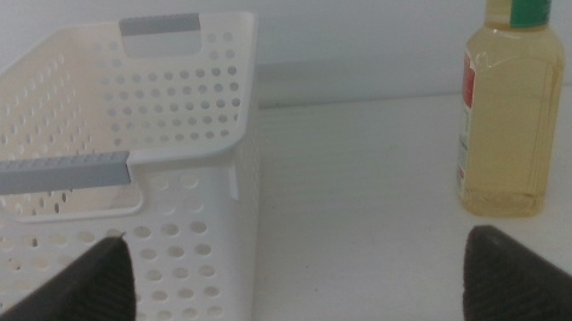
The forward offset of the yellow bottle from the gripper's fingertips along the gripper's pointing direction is 10 in.
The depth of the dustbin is 20 in.
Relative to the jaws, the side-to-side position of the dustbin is 4 in left.
